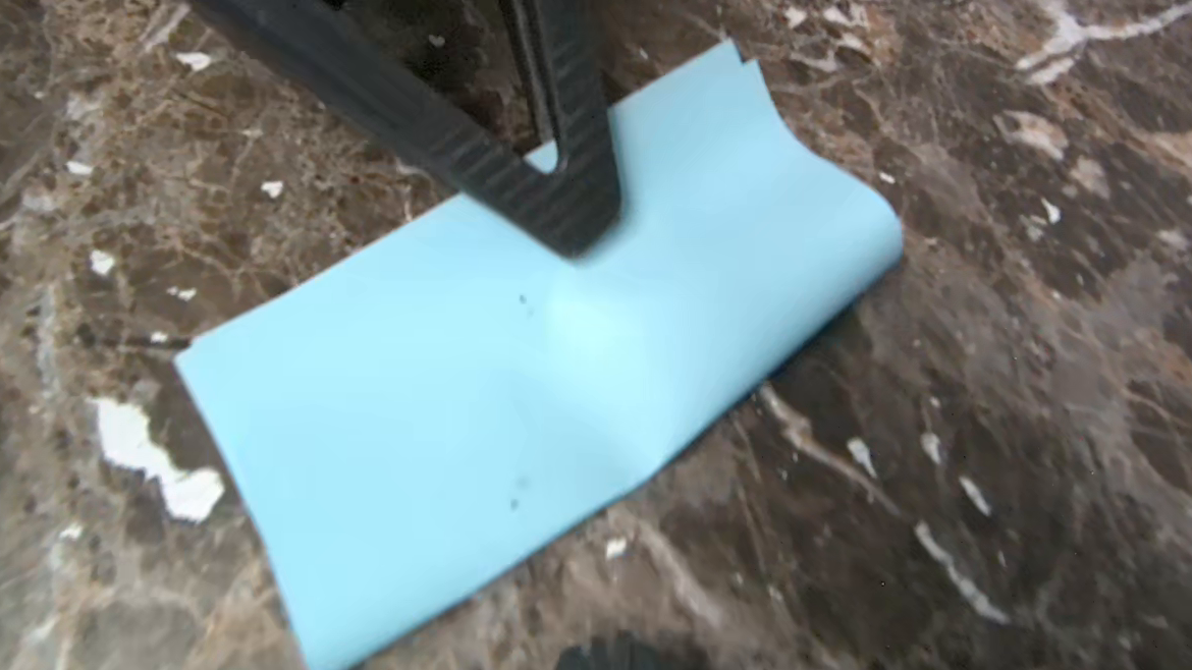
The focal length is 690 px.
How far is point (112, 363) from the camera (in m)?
0.125
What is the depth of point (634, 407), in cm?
12.2
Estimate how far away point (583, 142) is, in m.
0.122
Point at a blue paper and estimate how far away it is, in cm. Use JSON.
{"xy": [469, 387], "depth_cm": 12.2}
